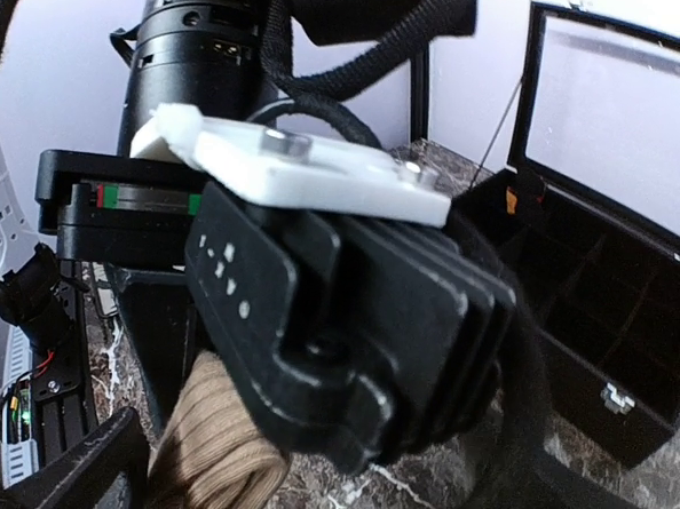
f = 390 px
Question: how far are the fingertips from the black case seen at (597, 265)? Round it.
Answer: 0.43 m

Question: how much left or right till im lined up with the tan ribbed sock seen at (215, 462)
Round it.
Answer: 0.02 m to the left

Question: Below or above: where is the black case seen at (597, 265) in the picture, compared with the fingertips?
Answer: above

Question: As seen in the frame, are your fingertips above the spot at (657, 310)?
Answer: no

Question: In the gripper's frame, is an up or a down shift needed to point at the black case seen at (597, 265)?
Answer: down

